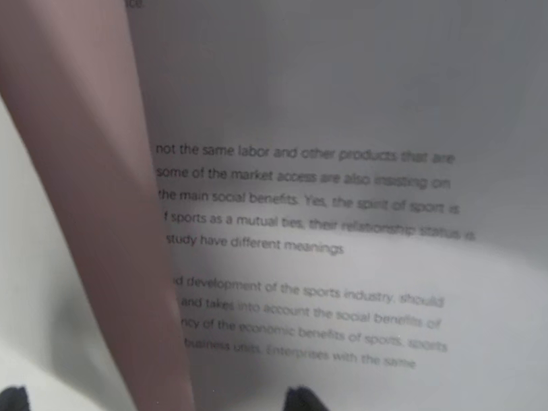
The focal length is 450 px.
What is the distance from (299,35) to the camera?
11.9cm

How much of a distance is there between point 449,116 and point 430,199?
0.021 metres

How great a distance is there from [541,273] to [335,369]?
60 mm

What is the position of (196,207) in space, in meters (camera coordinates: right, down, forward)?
(-0.023, 0.001, 0.130)

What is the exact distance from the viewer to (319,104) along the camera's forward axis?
12.5 cm

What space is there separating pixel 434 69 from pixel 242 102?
0.048 metres

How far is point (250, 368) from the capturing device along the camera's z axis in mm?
148

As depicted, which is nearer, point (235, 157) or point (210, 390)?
point (235, 157)

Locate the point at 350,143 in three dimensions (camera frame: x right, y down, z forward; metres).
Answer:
(0.019, -0.016, 0.130)

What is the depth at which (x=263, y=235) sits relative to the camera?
13.6 centimetres

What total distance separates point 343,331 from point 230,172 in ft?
0.183

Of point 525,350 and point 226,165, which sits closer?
point 226,165

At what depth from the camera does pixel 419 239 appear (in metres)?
0.140

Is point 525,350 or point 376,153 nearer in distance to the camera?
point 376,153

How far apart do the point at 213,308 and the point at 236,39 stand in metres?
0.074

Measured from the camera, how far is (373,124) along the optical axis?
12.9 cm

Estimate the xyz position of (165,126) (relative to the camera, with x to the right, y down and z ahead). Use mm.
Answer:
(-30, -21, 122)

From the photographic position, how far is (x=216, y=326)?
0.467 ft

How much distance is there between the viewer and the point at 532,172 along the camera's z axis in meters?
0.137

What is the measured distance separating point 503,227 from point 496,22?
50 mm

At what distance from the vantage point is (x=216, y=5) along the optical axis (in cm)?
11.4
